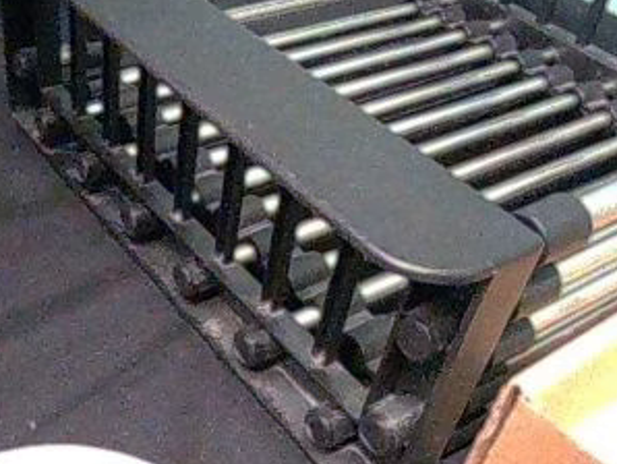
the spot at <191, 61> or the spot at <162, 359> in front ... The spot at <191, 61>
camera-to-spot at <475, 251> distance ... 14.5 centimeters
farther from viewpoint the spot at <261, 61> vs the spot at <319, 400> ... The spot at <319, 400>
the spot at <191, 61>–the spot at <162, 359> distance ... 8.8 centimeters
